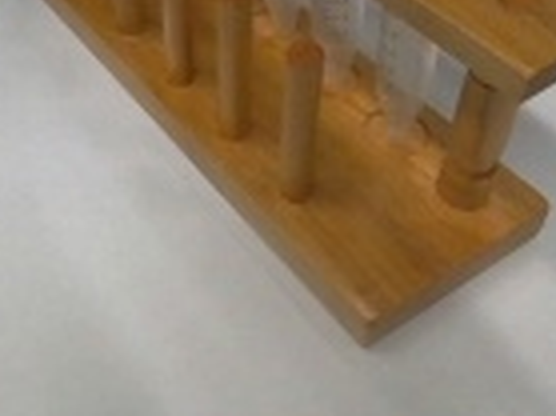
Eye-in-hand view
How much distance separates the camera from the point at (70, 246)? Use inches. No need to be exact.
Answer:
10 inches.
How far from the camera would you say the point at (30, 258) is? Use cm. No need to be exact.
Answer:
Its depth is about 26 centimeters.
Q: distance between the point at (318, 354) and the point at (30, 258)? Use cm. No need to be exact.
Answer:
~9 centimeters
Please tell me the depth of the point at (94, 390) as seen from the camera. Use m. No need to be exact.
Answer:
The camera is 0.24 meters from the point at (94, 390).
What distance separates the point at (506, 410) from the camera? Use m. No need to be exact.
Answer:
That's 0.25 meters.
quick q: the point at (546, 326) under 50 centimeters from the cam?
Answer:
Yes.
